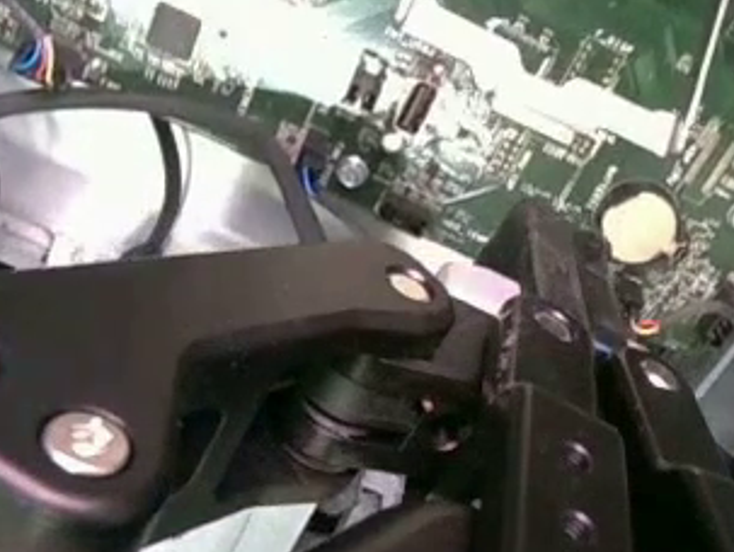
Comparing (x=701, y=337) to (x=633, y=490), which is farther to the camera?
(x=701, y=337)

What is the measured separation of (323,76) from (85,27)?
57mm

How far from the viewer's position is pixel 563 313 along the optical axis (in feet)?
0.416

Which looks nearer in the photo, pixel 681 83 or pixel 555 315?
pixel 555 315

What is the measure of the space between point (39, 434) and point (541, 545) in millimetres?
39

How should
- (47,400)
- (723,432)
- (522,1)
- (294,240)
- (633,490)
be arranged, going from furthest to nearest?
1. (294,240)
2. (723,432)
3. (522,1)
4. (633,490)
5. (47,400)

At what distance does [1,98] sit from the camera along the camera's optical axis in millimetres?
234

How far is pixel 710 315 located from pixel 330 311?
18.0 centimetres

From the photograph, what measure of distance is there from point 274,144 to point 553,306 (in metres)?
0.116

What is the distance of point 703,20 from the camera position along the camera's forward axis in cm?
21.9

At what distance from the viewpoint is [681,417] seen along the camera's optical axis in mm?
118

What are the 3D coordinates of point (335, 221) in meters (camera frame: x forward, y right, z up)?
(0.265, -0.008, 0.015)

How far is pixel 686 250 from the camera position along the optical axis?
24.7 centimetres

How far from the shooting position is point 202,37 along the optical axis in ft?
0.771

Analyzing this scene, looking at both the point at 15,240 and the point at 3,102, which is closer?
the point at 3,102

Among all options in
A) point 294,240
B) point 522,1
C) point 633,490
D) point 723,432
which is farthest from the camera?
point 294,240

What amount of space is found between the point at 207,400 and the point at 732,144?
0.599 feet

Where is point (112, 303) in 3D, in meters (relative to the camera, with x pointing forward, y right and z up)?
(0.087, -0.022, -0.003)

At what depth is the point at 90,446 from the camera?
71 mm

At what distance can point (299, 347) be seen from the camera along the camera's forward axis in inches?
3.84

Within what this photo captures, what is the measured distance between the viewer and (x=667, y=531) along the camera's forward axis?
97 mm

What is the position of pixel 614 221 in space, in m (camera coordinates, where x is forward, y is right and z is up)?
(0.240, 0.063, 0.014)

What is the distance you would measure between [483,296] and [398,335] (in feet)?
0.091
